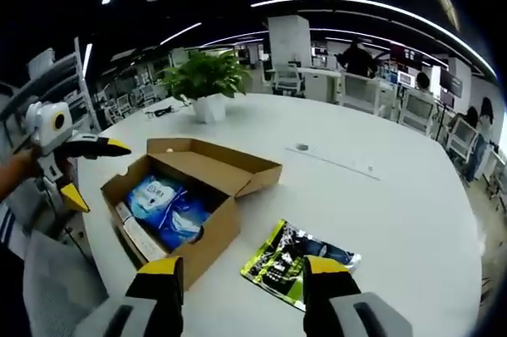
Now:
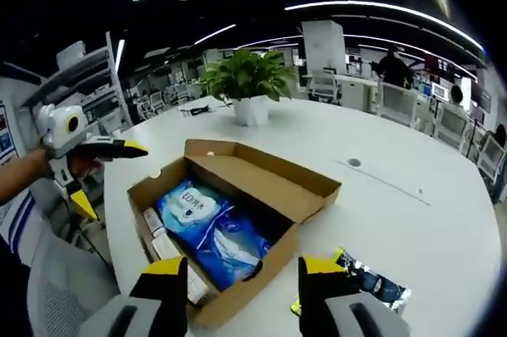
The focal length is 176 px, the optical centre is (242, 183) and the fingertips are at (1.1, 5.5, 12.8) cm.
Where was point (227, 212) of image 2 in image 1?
[182, 196]
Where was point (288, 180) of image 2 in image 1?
[232, 165]
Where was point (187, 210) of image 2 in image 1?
[151, 199]
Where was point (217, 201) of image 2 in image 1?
[174, 188]
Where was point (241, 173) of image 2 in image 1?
[192, 163]
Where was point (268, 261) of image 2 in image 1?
[208, 227]
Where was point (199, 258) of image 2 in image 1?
[160, 235]
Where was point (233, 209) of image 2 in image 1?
[187, 193]
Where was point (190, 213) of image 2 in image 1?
[153, 201]
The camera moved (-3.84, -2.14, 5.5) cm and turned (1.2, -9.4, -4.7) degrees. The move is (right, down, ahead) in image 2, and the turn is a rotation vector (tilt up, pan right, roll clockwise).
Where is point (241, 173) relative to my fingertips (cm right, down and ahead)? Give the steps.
Same point in image 1: (192, 163)
Lens distortion: small
With the camera's turn undone = (192, 163) rotated by (-1.2, 9.4, 4.7) degrees = (224, 165)
Shift in x = 224 - 241 = -17 px
Pixels from centre = 224 - 242 = -18 px
Depth = (focal length * move right - pixels from centre * move ahead) / shift = (176 * (-3.84) - (-18) * 5.5) / (-17) = (-675.84 - (-99)) / (-17) = -576.84 / (-17) = 33.9 cm
Right of the camera = (x - centre x) * depth / focal length = (241 - 242) * 33.9 / 176 = -0.2 cm
Down from the camera = (y - centre y) * depth / focal length = (173 - 183) * 33.9 / 176 = -1.9 cm
Offset = (right, down, depth) - fingertips = (-0.2, -1.9, 33.9) - (1.1, 5.5, 12.8) = (-1.3, -7.4, 21.1) cm
If I closed now, would that point be between the fingertips? no
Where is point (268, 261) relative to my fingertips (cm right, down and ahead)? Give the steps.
Same point in image 1: (208, 227)
Lens distortion: too large to triangulate
Estimated depth ~ 17.1 cm
Right of the camera ~ 2.7 cm
Down from the camera ~ 8.3 cm
Offset = (right, down, depth) - fingertips = (2.7, 8.3, 17.1) - (1.1, 5.5, 12.8) = (1.6, 2.8, 4.3) cm
If I closed now, would that point be between the fingertips? no
